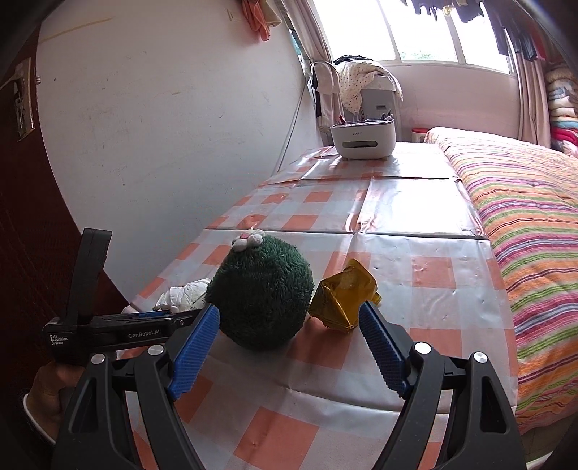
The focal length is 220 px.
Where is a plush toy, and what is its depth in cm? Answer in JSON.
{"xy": [263, 293], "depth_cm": 17.4}
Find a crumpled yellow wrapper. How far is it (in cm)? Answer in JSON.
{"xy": [345, 300], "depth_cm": 20.4}
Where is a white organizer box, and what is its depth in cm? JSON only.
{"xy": [363, 141], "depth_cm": 58.3}
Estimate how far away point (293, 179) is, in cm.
62.2
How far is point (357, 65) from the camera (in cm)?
135.5
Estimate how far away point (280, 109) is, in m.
1.03
